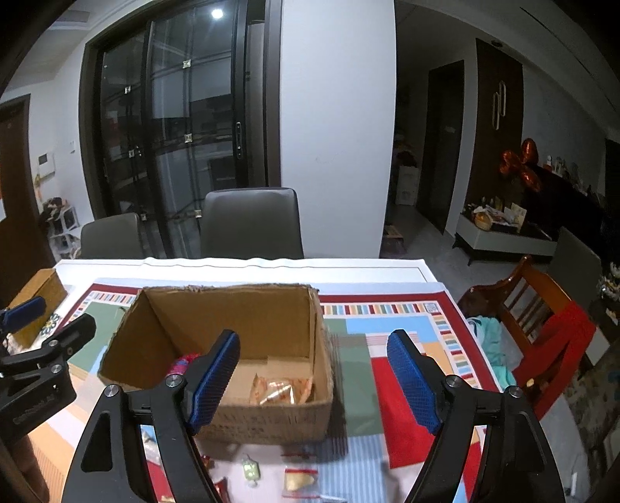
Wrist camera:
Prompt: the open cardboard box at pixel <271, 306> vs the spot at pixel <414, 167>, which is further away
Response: spot at pixel <414, 167>

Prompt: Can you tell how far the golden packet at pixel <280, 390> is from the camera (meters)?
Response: 0.261

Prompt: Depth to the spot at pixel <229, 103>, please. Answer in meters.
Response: 1.046

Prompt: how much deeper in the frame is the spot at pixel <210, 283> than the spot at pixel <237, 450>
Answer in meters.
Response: 0.298

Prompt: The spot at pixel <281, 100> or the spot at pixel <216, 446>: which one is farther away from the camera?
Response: spot at pixel <281, 100>

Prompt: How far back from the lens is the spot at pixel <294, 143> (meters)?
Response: 1.095

